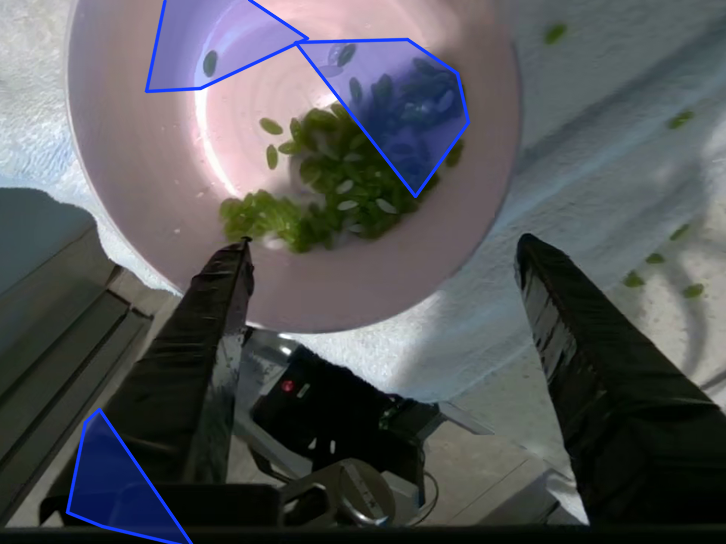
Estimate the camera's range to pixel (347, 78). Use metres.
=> 0.159 m
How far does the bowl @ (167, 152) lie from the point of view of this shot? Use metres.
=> 0.159 m
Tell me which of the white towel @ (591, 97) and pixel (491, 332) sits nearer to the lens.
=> the white towel @ (591, 97)
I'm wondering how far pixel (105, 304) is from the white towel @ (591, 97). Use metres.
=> 1.214 m
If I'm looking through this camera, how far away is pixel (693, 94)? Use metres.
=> 0.159 m
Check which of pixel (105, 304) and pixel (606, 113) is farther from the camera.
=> pixel (105, 304)
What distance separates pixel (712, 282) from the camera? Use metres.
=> 0.197 m
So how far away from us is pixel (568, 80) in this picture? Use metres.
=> 0.160 m
